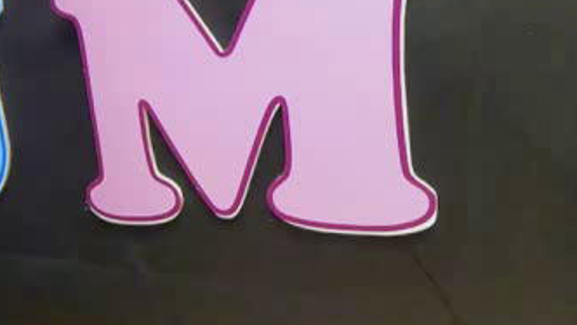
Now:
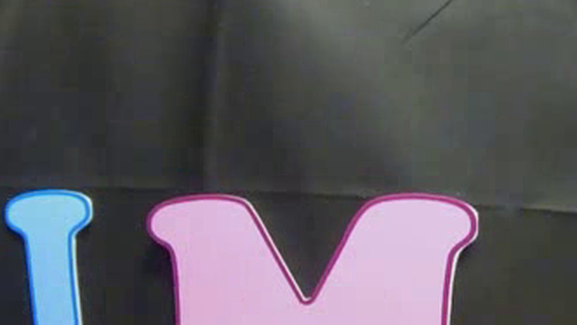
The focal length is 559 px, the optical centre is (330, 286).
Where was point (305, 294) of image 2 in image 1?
[222, 45]
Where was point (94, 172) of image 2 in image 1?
out of view
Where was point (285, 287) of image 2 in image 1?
[200, 40]
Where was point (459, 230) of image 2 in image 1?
out of view
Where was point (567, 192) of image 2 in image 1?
out of view
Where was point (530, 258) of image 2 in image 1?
out of view
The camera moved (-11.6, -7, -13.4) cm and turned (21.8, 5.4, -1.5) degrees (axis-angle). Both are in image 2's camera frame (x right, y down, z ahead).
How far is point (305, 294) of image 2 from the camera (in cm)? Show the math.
Same point in image 1: (222, 45)
Lens distortion: too large to triangulate
Estimated depth ≈ 67.8 cm
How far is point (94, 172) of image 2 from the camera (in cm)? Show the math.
Same point in image 1: out of view, so can't triangulate
Estimated depth ≈ 72.7 cm
